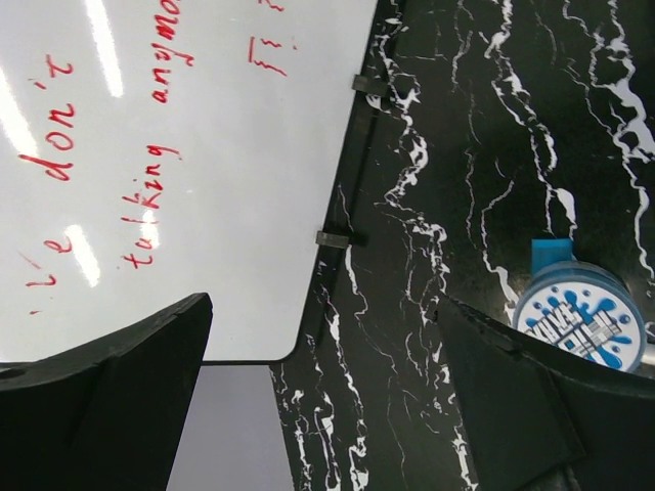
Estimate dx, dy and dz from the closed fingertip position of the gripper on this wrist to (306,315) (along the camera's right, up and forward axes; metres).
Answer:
(-0.023, -0.054, 0.294)

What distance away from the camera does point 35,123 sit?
0.279 m

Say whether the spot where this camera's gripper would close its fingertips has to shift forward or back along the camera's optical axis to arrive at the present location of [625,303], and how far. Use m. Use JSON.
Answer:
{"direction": "forward", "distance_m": 0.057}

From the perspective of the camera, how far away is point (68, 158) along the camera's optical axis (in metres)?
0.293

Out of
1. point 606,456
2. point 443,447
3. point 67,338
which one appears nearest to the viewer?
point 606,456

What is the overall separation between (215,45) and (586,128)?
284 mm

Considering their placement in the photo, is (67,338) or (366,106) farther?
(366,106)

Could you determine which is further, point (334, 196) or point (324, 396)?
point (324, 396)

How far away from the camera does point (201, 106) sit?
31.9cm

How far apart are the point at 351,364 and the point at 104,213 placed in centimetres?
26.8

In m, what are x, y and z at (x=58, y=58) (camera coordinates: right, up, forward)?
(-0.187, 0.132, 0.273)

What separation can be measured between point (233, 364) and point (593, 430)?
1.233 feet

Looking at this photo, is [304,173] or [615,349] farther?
[304,173]

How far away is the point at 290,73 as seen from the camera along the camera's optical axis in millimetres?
338

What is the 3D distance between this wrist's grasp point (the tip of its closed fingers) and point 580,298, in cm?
15.6

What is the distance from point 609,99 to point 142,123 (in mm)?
339

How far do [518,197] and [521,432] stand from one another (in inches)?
10.28

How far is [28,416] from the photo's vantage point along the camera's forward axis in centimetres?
5.9

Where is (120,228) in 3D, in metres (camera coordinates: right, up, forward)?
(-0.169, 0.017, 0.322)

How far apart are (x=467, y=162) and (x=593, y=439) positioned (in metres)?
0.298

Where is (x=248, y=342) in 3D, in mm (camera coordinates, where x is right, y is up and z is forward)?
(-81, -93, 399)

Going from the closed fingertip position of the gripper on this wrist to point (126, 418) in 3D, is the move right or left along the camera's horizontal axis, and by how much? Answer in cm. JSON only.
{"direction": "left", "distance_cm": 4.3}

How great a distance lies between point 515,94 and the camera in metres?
0.308

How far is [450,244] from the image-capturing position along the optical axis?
0.345 metres

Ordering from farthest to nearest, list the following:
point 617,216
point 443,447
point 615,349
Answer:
point 443,447, point 617,216, point 615,349

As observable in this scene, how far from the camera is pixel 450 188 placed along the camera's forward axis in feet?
1.123

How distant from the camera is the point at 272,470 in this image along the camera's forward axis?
482mm
